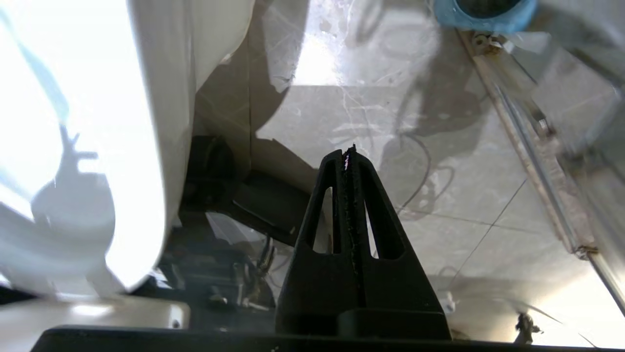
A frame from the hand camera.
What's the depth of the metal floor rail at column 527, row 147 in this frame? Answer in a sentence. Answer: Looking through the camera, the metal floor rail at column 527, row 147 is about 61.1 centimetres away.
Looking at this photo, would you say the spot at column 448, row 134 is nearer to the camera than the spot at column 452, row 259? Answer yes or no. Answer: Yes
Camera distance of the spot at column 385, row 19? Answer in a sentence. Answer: From where the picture was taken, the spot at column 385, row 19 is about 52.0 centimetres away.
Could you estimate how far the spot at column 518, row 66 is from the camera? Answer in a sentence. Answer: From the viewpoint of this photo, the spot at column 518, row 66 is 52.8 centimetres away.
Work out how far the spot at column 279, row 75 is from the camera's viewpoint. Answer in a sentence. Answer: Looking through the camera, the spot at column 279, row 75 is about 60.1 centimetres away.
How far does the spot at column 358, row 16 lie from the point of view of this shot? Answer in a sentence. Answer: In camera coordinates, the spot at column 358, row 16 has a depth of 52.1 centimetres.
